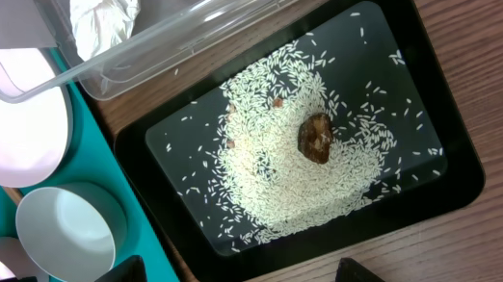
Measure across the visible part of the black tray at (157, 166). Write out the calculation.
True size ~ 27.7 cm
Opposite edges: (143, 206), (444, 81)
Size in pixels = sqrt((444 - 143)**2 + (206 - 81)**2) = 326 px
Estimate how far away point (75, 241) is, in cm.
38.3
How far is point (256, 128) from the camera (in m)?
0.295
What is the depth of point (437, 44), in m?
0.245
